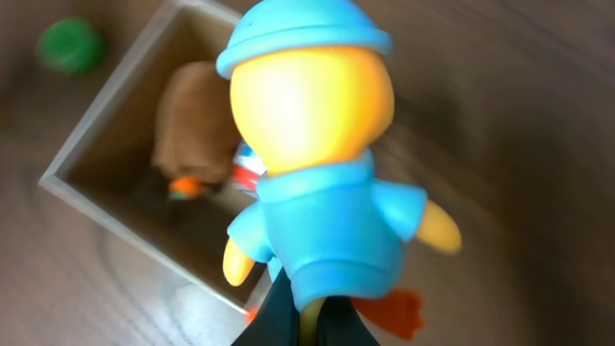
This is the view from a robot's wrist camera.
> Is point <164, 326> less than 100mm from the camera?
no
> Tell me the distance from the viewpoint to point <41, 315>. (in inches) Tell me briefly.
Measured from the camera, point <41, 315> is 12.2in away.
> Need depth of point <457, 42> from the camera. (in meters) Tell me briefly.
Relative to the camera, point <457, 42> sits at a depth of 0.342m.
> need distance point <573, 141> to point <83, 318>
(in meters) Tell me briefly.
The Euclidean distance from point <573, 141> to point <83, 318> measures 0.525m.
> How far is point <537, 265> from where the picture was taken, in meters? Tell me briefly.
The z-distance from the camera to point <537, 265> is 0.294m.
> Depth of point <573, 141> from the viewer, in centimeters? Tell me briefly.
Along the camera's viewing axis, point <573, 141> is 31.5cm out.
